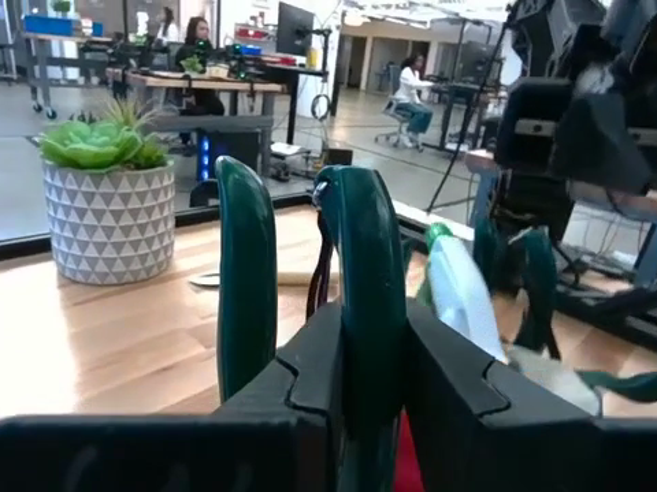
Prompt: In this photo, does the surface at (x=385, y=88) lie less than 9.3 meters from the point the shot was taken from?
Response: yep

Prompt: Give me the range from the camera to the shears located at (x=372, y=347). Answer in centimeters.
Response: approximately 8.7 centimeters

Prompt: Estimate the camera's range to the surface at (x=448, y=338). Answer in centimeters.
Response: approximately 8.3 centimeters

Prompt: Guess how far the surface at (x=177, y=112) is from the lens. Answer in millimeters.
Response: approximately 3551 millimeters

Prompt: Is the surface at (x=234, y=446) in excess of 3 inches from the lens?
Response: nope

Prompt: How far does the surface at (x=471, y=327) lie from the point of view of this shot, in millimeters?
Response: approximately 207 millimeters

